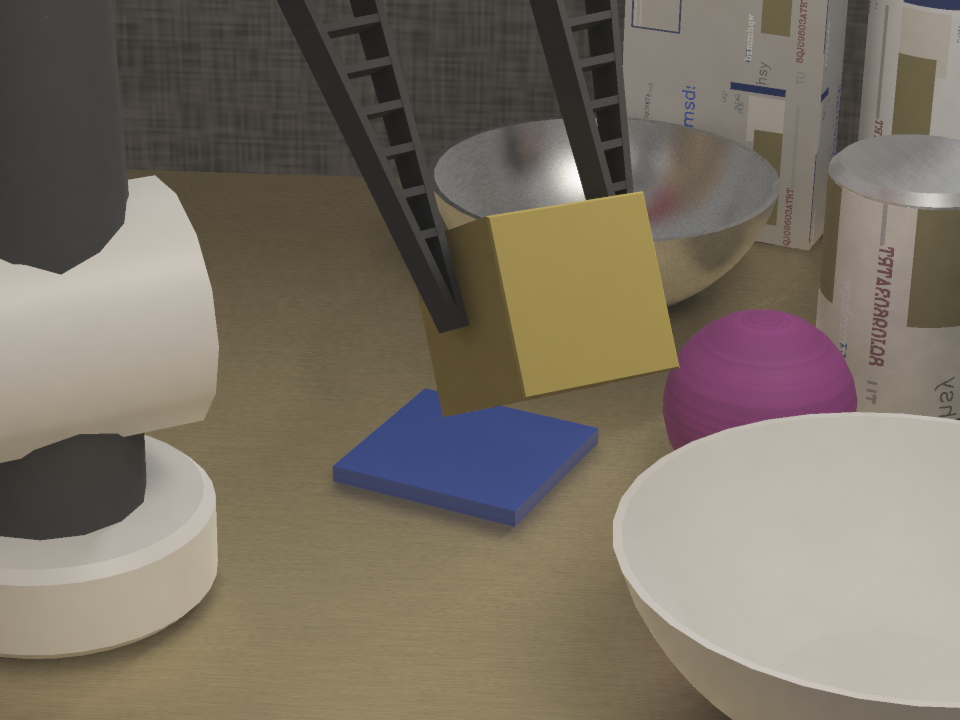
Measured from the camera, is the tile at (467, 458) farther than the cube at (552, 304)? (Y/N) Y
Can you estimate how far the tile at (467, 458) is from the cube at (552, 304)? about 47.9 centimeters
Camera distance of the surface at (572, 90)? about 53.1 centimeters
For my depth test, please say which of the surface at (23, 593) and the surface at (874, 76) is the farther object. the surface at (874, 76)
Please report the distance between the lens and the surface at (718, 186). about 117.2 centimeters
Between the surface at (758, 210) and the surface at (718, 186), what's the distance? about 8.2 centimeters
